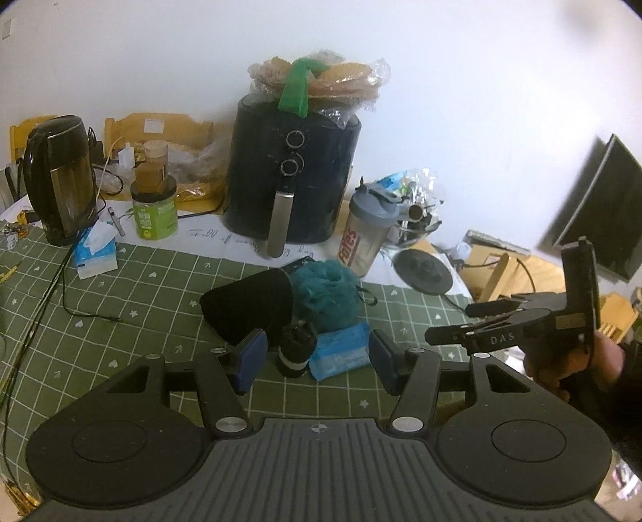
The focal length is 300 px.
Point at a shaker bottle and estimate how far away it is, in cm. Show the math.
Position in the image: (373, 205)
Edges: (348, 218), (384, 239)
Size in pixels = sqrt((384 - 348)^2 + (239 - 218)^2) = 42 px
Real size ≈ 7.3 cm
Depth = focal length * real size / size in pixels = 300 * 7.3 / 42 = 52.1 cm
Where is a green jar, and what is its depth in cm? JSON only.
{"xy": [155, 211], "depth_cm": 48.4}
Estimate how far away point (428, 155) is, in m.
0.82
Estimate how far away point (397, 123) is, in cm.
76.3
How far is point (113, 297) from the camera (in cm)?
41.2
